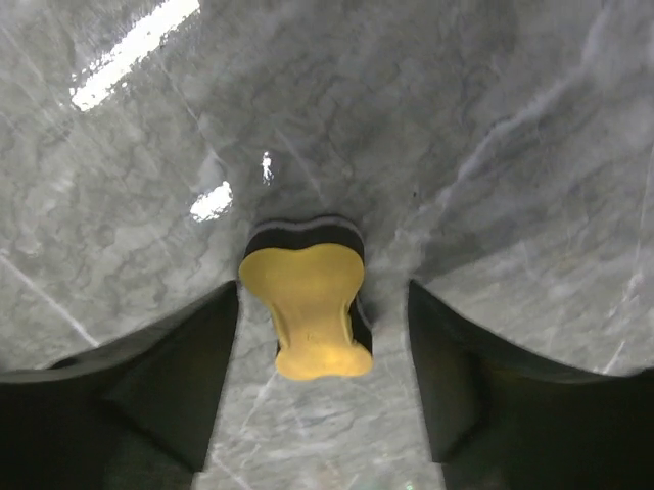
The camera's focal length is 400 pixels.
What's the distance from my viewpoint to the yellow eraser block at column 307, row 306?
about 5.2 in
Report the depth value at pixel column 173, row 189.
about 5.0 in
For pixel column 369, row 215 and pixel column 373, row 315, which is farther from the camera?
pixel column 373, row 315
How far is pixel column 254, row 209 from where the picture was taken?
about 5.2 in
